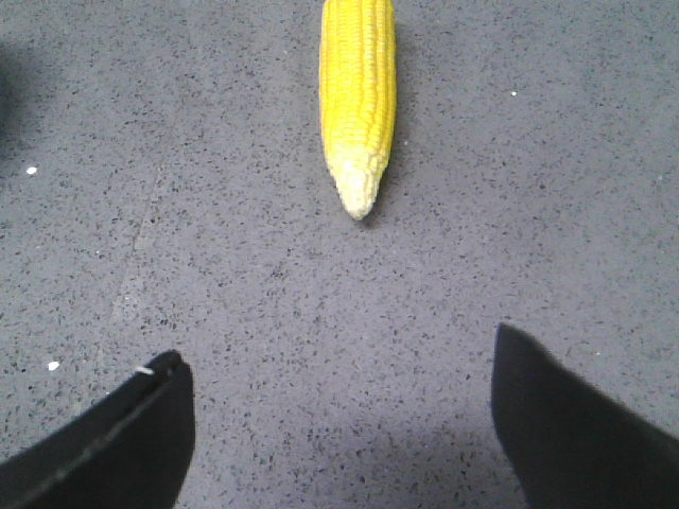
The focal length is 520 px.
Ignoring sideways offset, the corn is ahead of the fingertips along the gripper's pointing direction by 229 mm.
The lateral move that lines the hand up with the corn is 8 mm to the right.
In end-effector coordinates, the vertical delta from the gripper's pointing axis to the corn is 57 mm up.
